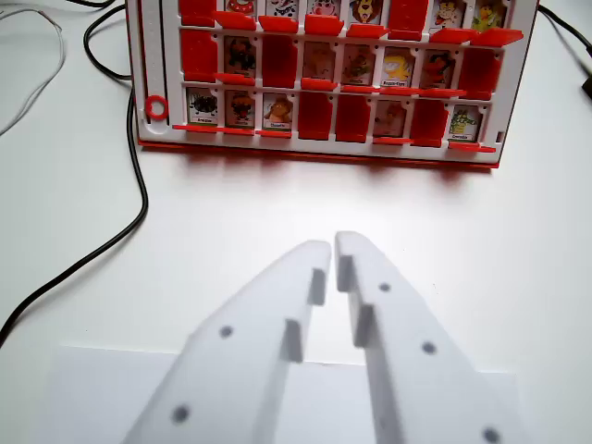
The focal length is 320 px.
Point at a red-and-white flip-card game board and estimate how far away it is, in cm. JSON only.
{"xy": [319, 147], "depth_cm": 27.5}
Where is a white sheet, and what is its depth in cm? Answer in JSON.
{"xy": [92, 388], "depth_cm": 19.5}
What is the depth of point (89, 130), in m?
0.29
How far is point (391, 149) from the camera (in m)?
0.27
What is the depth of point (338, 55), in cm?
25.3
